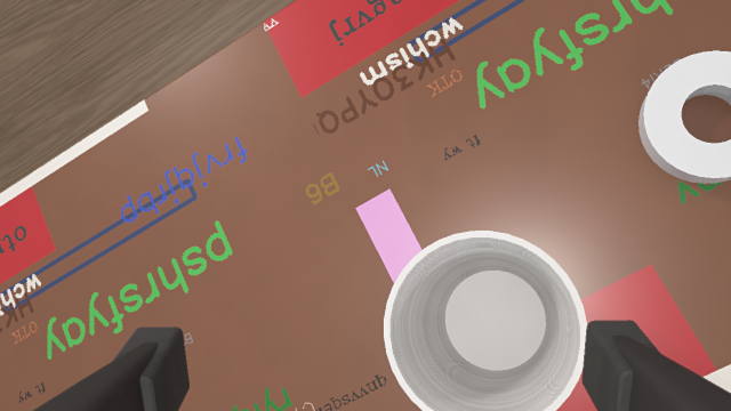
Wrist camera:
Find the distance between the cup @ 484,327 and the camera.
Roughly 37 cm from the viewpoint.

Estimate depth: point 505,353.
That's 36 cm.

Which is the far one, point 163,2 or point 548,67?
Point 163,2 lies farther out.

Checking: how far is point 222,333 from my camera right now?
It's roughly 41 cm from the lens.

